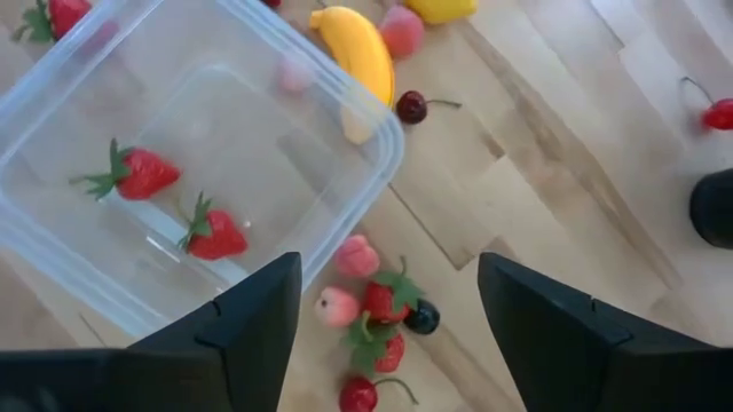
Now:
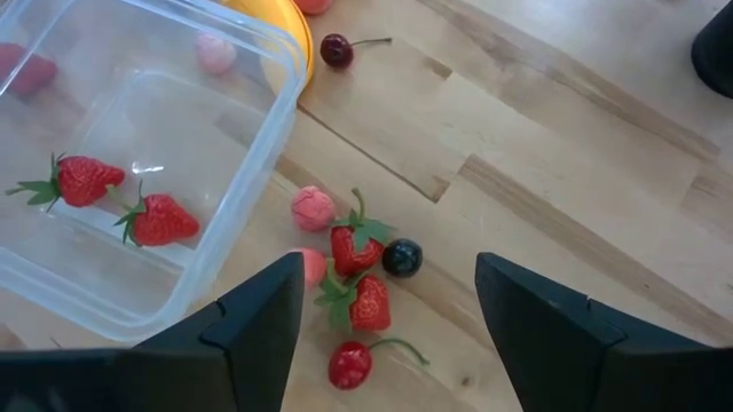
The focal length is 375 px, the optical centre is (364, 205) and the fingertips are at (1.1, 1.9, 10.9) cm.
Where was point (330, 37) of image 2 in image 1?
[410, 93]
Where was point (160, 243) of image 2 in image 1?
[213, 257]
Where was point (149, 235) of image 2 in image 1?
[204, 249]
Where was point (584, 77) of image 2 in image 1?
[607, 191]
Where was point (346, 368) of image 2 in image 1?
[358, 404]
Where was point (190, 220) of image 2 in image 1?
[241, 239]
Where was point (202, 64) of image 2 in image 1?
[277, 80]
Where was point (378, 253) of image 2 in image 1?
[408, 315]
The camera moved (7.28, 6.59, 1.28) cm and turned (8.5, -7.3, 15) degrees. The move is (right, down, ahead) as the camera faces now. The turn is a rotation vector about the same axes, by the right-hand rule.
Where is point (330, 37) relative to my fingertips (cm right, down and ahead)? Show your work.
Same point in image 1: (410, 93)
Lens distortion: small
Without the rotation = (410, 93) rotated by (-8.5, 7.3, -15) degrees = (433, 135)
Parallax in x = 433 - 330 = 103 px
Pixels from centre = 433 - 364 = 69 px
Depth = (focal length * move right - pixels from centre * move ahead) / parallax = (375 * 7.28 - 69 * 1.28) / 103 = (2730 - 88.32) / 103 = 2641.68 / 103 = 25.6 cm
Right of the camera ≈ -2.4 cm
Down from the camera ≈ -11.6 cm
Offset = (right, down, depth) - fingertips = (-2.4, -11.6, 25.6) - (1.1, 1.9, 10.9) = (-3.5, -13.5, 14.7) cm
If I closed now, would that point be between the fingertips? no
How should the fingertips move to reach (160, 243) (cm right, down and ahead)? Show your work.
Same point in image 1: (213, 257)
Lens distortion: small
Without the rotation = (213, 257) rotated by (-8.5, 7.3, -15) degrees = (286, 343)
Parallax in x = 286 - 160 = 126 px
Pixels from centre = 286 - 364 = -78 px
Depth = (focal length * move right - pixels from centre * move ahead) / parallax = (375 * 7.28 - (-78) * 1.28) / 126 = (2730 - (-99.84)) / 126 = 2829.84 / 126 = 22.5 cm
Right of the camera = (x - centre x) * depth / focal length = (160 - 364) * 22.5 / 375 = -12.2 cm
Down from the camera = (y - centre y) * depth / focal length = (243 - 205) * 22.5 / 375 = 2.3 cm
Offset = (right, down, depth) - fingertips = (-12.2, 2.3, 22.5) - (1.1, 1.9, 10.9) = (-13.3, 0.4, 11.6) cm
If I closed now, would that point be between the fingertips? no
